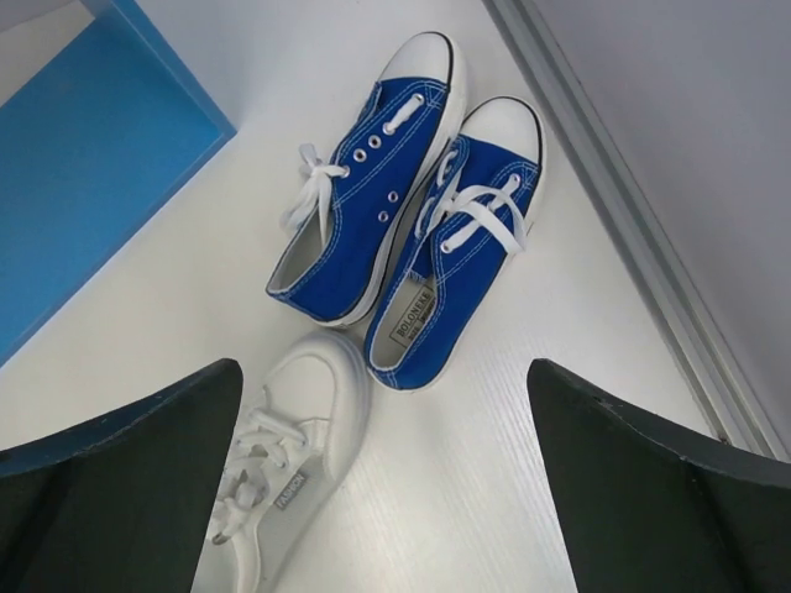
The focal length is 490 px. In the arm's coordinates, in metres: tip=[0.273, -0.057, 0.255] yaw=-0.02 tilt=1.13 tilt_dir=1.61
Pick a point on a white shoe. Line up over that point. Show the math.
White shoe: at (298, 437)
Spot straight below the gripper: (423, 402)
Error right in the image ≈ -0.083 m
Error up in the image ≈ -0.027 m
Image right, in the arm's axes = (cos(yaw), sin(yaw)) = (cos(-0.02), sin(-0.02)) = (1.000, -0.020)
Image up, in the arm's axes = (-sin(yaw), cos(yaw)) = (0.020, 1.000)
Move = error right × image right + error up × image up = -0.083 × (1.000, -0.020) + (-0.027) × (0.020, 1.000) = (-0.084, -0.025) m
Goal = tip + move = (0.273, -0.057) + (-0.084, -0.025) = (0.189, -0.082) m
Length of the move = √((-0.084)² + (-0.025)²) = 0.088 m
Lined up already (within 0.02 m)? 0.088 ≥ 0.02, so no
